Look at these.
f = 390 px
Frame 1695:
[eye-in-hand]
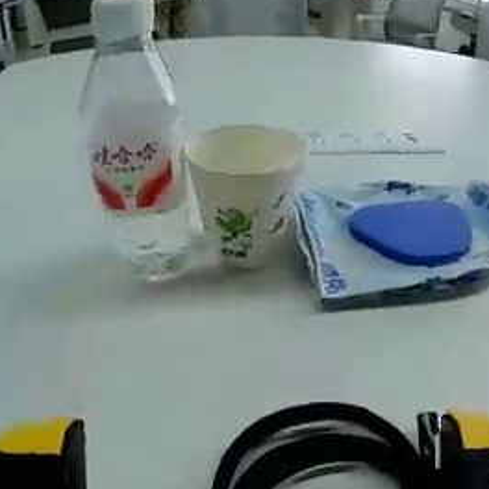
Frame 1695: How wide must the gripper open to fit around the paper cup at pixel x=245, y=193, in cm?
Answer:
approx. 5.8 cm
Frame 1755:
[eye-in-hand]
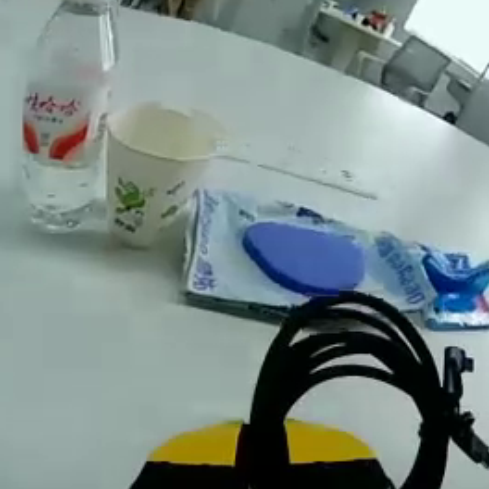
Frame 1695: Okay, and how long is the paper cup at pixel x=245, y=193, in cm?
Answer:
approx. 9.6 cm
